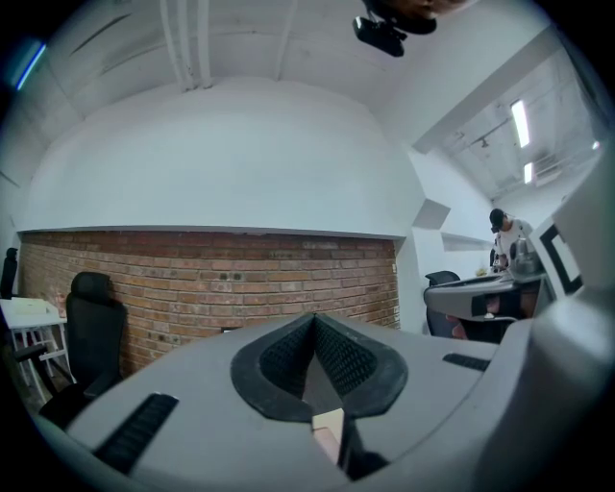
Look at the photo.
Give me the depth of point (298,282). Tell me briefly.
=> Point (298,282) is at a depth of 75.5 cm.
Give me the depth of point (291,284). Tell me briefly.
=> Point (291,284) is at a depth of 74.2 cm.
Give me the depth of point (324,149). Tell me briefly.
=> Point (324,149) is at a depth of 83.2 cm.
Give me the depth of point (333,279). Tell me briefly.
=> Point (333,279) is at a depth of 81.4 cm.
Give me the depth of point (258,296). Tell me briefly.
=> Point (258,296) is at a depth of 68.4 cm.
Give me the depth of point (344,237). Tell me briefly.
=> Point (344,237) is at a depth of 89.0 cm.
